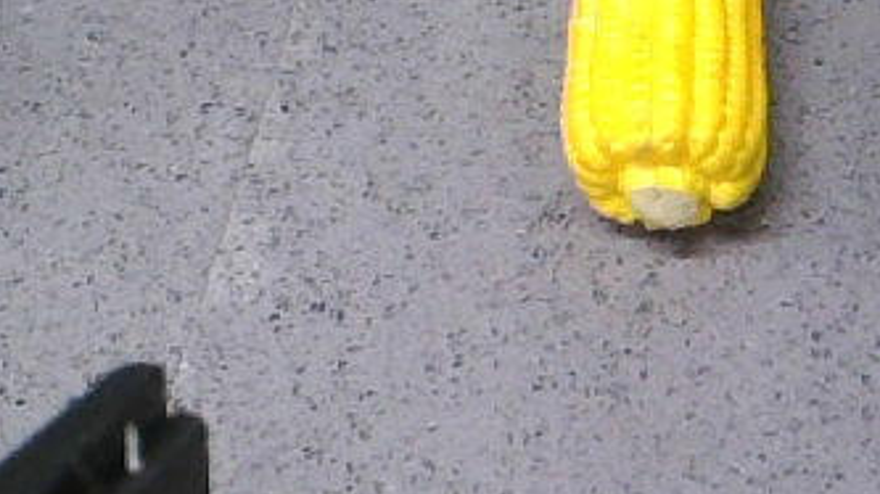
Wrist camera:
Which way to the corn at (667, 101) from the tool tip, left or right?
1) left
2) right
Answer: 2
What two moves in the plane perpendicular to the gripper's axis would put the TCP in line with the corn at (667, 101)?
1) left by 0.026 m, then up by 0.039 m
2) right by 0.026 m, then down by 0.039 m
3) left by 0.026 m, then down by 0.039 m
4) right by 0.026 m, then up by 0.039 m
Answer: 2
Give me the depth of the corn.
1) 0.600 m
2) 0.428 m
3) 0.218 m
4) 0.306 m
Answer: 4
